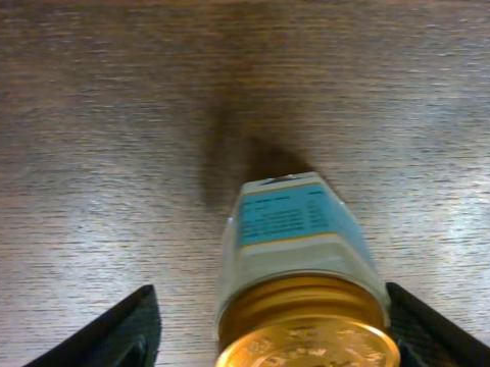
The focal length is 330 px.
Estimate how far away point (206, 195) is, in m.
0.108
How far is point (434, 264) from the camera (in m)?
0.129
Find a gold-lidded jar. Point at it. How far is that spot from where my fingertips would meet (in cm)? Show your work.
Where the fingertips would meet: pixel (270, 301), depth ~ 9.5 cm
Gold-lidded jar: pixel (304, 320), depth ~ 6.1 cm
Ahead = object depth - fingertip depth = 6.1 - 9.5 = -3.4 cm
Right of the fingertips ~ 0.7 cm
Down from the fingertips ~ -0.9 cm
Total distance = sqrt(ahead**2 + right**2 + down**2) = sqrt((-3.4)**2 + 0.7**2 + (-0.9)**2) = 3.6 cm
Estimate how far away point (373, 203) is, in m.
0.113
